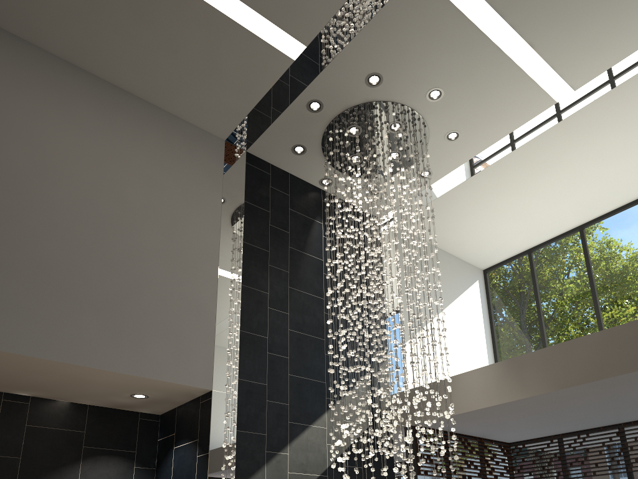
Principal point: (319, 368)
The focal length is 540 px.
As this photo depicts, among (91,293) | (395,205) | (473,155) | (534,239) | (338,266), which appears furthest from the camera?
(534,239)

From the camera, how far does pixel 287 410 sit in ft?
19.8

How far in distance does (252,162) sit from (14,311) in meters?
3.49

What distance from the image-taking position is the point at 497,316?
9.22m

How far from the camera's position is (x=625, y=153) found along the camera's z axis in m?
6.81

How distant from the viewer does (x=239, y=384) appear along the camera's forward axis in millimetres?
5708

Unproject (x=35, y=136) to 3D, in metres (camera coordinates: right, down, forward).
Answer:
(-2.63, -2.15, 5.00)

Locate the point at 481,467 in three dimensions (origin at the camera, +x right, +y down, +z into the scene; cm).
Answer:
(241, 146, 795)

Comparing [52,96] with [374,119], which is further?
[374,119]

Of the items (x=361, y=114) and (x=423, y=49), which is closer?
(x=423, y=49)

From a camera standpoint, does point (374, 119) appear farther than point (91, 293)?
Yes

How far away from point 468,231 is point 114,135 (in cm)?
533

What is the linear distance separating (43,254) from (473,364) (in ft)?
20.8

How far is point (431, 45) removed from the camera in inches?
209

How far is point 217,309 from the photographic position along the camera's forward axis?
19.0ft

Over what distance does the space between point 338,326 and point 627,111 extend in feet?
13.6

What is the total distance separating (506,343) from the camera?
898 centimetres

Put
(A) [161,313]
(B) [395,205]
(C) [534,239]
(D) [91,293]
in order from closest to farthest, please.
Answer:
(D) [91,293]
(A) [161,313]
(B) [395,205]
(C) [534,239]

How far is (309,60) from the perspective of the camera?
17.9 feet

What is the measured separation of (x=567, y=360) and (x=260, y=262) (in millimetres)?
3567

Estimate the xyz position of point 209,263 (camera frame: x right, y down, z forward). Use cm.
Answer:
(-120, -115, 587)

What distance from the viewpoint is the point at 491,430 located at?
7548 millimetres

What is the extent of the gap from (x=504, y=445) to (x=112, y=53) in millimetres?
7246
